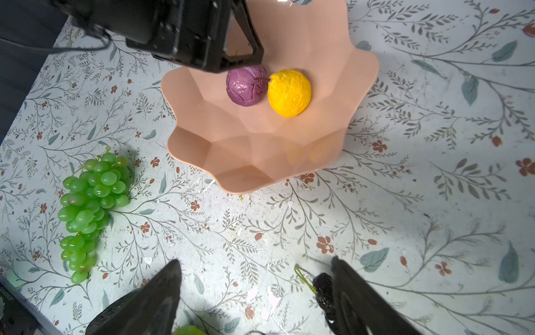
In this image, which way should the gripper move vertically to get closer to the purple fruit at 248,80? Answer up or down. Answer: Up
Is the yellow fruit at 288,90 within 30 centimetres of the gripper fingertips along a straight line? Return a boolean. Answer: True
Say the robot moves its gripper 9.3 centimetres forward in the direction it's pointing. Would the fingertips end up short of where they'd be level with the purple fruit at 248,80? Return a boolean. Answer: True
